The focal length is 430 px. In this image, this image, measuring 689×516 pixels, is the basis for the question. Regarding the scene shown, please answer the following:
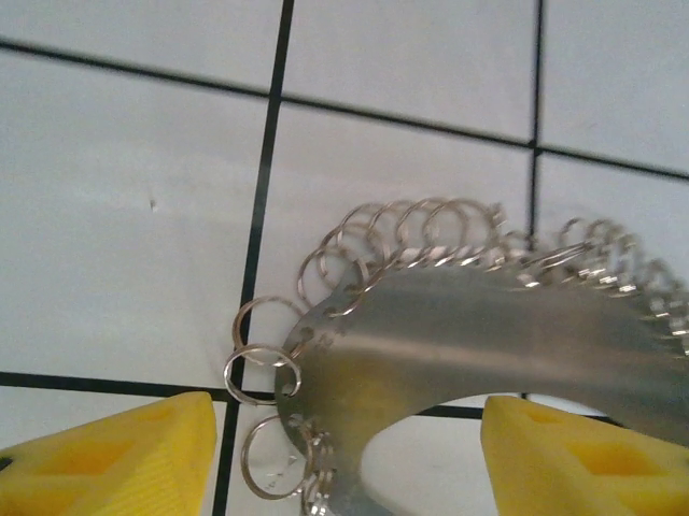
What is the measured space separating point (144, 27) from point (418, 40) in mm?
96

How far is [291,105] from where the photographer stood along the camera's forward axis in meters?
0.147

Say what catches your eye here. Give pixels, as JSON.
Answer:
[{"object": "keyring", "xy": [452, 334]}]

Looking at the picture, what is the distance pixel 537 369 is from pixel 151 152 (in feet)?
0.496

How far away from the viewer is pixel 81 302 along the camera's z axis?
12.7cm

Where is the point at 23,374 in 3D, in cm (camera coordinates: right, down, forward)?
(-9.3, 3.3, 12.2)

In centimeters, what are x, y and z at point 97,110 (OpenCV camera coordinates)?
(-7.8, -4.8, 13.5)

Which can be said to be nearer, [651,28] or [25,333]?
[25,333]

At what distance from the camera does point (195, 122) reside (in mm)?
140

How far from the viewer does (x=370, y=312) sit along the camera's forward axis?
5.50 inches

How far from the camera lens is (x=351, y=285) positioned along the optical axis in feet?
0.459

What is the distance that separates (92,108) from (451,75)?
0.411ft

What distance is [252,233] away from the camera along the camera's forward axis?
0.139 metres

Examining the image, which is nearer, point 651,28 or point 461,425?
point 461,425

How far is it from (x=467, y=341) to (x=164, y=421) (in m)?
0.103

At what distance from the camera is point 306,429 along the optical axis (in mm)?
132

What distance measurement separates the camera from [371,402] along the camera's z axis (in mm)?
138

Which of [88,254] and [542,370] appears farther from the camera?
[542,370]
